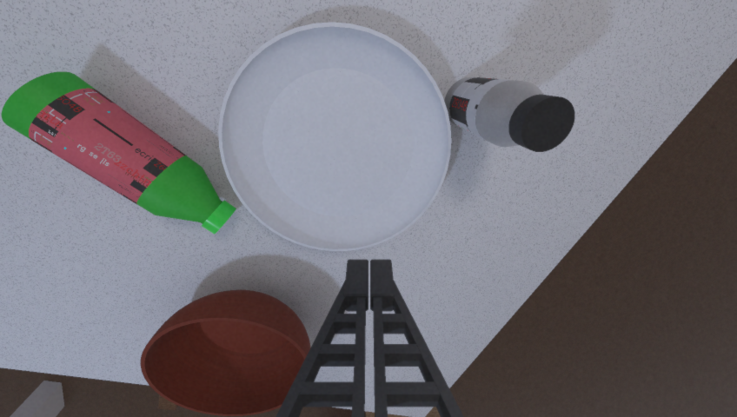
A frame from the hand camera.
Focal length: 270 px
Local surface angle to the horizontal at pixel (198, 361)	60°
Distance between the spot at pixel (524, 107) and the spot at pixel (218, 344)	422mm
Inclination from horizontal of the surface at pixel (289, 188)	0°
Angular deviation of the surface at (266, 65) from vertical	49°
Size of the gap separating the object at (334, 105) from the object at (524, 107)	5mm
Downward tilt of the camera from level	62°
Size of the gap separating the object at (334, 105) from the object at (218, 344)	75mm
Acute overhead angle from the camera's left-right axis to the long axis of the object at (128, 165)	47°
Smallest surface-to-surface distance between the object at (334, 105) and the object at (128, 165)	9mm
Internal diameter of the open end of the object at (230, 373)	162mm
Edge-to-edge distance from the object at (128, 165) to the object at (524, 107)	212mm
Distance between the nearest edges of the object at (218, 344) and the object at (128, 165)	72mm
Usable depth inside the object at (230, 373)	61mm
